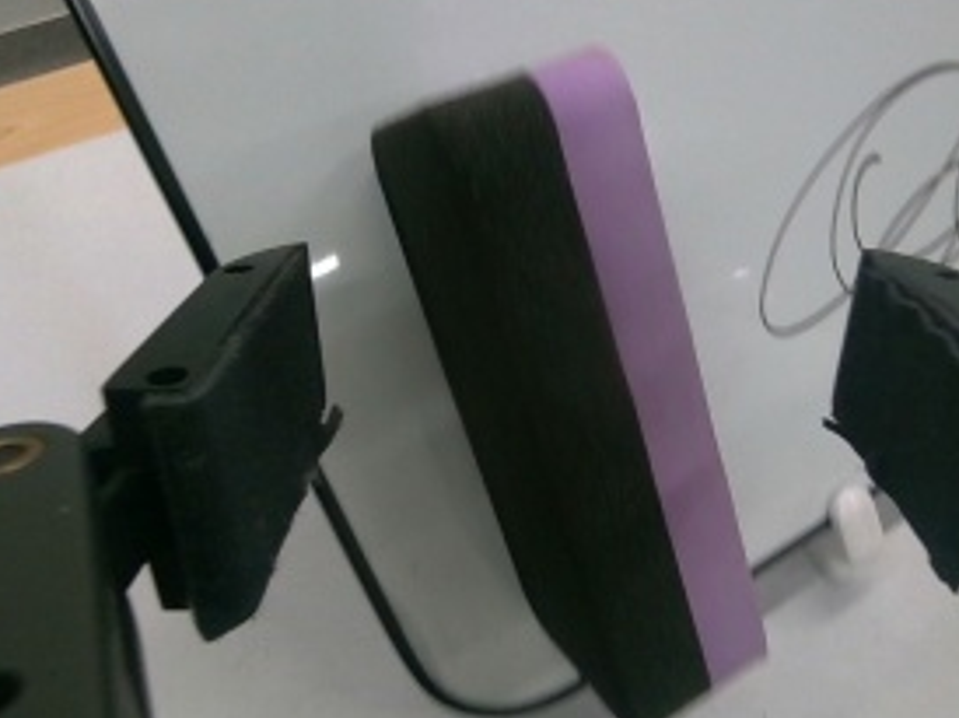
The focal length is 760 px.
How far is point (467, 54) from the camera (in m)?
0.14
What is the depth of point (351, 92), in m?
0.14
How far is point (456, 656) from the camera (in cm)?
16.4
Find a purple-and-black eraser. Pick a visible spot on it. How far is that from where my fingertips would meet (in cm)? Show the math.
Where the fingertips would meet: pixel (569, 335), depth: about 10.8 cm
Purple-and-black eraser: pixel (582, 404), depth: about 11.7 cm
Forward = object depth - fingertip depth = 11.7 - 10.8 = 0.9 cm
Right of the fingertips: about 0.2 cm
Down from the fingertips: about 1.0 cm
Distance = sqrt(forward^2 + right^2 + down^2) = sqrt(0.9^2 + 0.2^2 + 1.0^2) = 1.4 cm
